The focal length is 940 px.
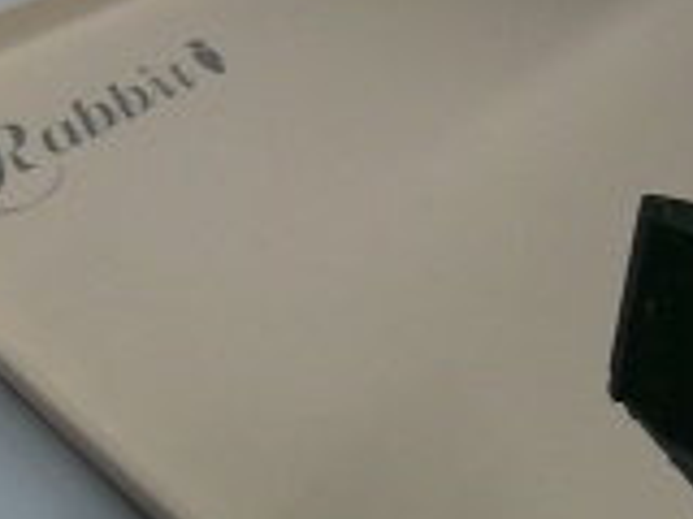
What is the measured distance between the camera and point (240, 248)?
225 mm

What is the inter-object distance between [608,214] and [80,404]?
14.6 cm

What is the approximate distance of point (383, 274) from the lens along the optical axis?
0.744 feet

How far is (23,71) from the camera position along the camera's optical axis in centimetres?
26.5

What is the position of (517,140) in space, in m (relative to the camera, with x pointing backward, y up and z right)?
(-0.278, 0.034, 0.047)

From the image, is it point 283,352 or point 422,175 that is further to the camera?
point 422,175

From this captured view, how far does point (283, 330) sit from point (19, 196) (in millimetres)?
76

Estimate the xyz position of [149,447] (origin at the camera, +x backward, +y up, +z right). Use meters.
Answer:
(-0.180, -0.036, -0.038)

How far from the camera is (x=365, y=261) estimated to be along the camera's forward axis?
0.23 m

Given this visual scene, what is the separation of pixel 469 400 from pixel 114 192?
0.10m

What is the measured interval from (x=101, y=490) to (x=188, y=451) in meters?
0.02

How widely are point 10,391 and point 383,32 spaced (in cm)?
18.1

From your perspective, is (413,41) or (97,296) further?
(413,41)

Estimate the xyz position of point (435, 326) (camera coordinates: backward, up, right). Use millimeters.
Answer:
(-217, -15, 18)

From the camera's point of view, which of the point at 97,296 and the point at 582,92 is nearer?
the point at 97,296

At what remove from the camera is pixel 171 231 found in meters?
0.23

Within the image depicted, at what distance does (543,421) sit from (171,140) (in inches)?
4.68

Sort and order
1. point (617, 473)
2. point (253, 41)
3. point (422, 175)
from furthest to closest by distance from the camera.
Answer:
point (253, 41) → point (422, 175) → point (617, 473)

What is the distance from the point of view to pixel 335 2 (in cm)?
32.4

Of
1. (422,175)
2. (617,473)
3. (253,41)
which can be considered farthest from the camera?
(253,41)

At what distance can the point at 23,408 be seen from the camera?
0.602 ft

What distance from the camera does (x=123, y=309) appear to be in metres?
0.20

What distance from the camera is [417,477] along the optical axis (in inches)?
7.35
